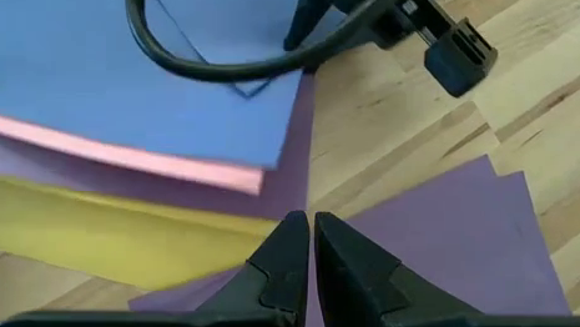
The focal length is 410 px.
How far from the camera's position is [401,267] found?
2.93 inches

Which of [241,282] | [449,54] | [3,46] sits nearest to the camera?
[241,282]

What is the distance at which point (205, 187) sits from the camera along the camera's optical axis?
0.286 meters

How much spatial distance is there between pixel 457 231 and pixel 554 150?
0.106 meters

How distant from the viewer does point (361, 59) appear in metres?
0.313

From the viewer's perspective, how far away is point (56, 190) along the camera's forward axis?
27.0 cm

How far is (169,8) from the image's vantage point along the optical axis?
0.956 feet

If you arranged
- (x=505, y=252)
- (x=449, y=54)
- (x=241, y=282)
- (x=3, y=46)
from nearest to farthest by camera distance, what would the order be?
(x=241, y=282) → (x=449, y=54) → (x=3, y=46) → (x=505, y=252)

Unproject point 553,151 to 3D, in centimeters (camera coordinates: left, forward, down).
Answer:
(-20.8, 32.9, -1.0)

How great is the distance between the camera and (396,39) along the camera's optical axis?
9.57 inches

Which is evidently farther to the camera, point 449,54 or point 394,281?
point 449,54

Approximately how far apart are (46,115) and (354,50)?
230mm

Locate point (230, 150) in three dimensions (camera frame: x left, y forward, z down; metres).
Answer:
(0.043, 0.287, -0.009)

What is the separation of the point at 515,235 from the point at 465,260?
0.149ft

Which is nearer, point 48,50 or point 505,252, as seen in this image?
point 48,50

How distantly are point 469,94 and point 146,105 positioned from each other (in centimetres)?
24.7

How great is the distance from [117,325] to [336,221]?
0.071 metres

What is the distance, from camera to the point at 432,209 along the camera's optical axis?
0.309 metres

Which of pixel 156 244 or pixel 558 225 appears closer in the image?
pixel 156 244

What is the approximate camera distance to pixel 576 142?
0.333 meters

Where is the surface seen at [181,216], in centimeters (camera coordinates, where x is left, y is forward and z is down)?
(7.7, 28.1, 3.7)

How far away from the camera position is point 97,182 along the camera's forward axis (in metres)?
0.274
